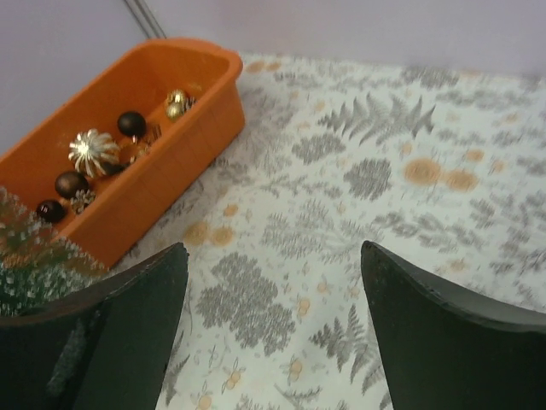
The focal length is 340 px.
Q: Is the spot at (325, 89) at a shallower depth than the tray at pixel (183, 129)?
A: Nope
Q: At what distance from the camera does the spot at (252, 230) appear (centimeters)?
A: Depth: 41.1 cm.
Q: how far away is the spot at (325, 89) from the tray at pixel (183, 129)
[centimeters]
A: 24.1 cm or so.
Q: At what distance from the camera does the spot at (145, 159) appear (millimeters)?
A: About 380 mm.
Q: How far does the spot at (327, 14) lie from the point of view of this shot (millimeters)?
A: Somewhere near 495 mm.
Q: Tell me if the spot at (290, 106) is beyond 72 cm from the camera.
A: Nope
